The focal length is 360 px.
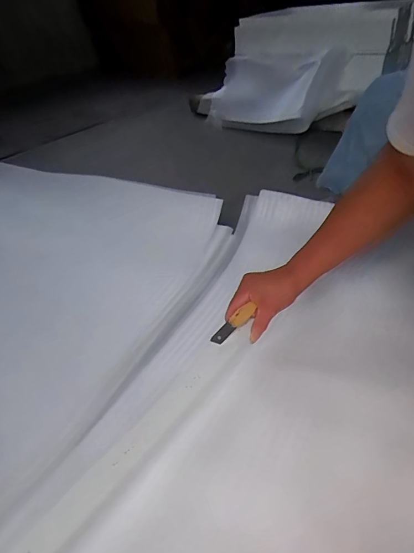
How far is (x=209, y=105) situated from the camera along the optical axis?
5.765ft

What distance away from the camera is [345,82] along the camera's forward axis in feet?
4.89

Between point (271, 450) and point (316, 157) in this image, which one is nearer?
point (271, 450)

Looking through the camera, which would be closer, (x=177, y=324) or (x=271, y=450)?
(x=271, y=450)

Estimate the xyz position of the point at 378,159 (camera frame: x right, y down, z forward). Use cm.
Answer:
(22.3, -15.3, 47.3)

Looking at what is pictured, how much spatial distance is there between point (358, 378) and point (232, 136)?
1319mm

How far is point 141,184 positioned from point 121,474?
71.2 centimetres

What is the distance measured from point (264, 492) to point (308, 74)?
1.57m

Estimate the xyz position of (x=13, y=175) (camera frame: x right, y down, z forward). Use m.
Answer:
(-0.622, -0.322, 1.163)

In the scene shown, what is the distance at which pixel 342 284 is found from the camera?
709 millimetres

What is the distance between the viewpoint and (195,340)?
65.3 centimetres

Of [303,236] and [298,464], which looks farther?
[303,236]

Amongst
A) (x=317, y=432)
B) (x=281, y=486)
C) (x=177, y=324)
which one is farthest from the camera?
(x=177, y=324)

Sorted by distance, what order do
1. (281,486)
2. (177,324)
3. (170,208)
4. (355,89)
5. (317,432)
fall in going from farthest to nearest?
1. (355,89)
2. (170,208)
3. (177,324)
4. (317,432)
5. (281,486)

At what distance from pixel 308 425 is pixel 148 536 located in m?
0.24

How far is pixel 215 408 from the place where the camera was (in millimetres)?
521

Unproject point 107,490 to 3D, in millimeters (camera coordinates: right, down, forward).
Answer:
(-112, 240, 408)

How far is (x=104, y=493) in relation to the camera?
405 millimetres

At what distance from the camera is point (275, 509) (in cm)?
43.0

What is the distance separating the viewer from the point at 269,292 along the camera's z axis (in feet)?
1.81

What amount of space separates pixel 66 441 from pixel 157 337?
0.22m

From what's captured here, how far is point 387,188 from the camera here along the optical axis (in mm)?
470

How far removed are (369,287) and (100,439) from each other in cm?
54.4
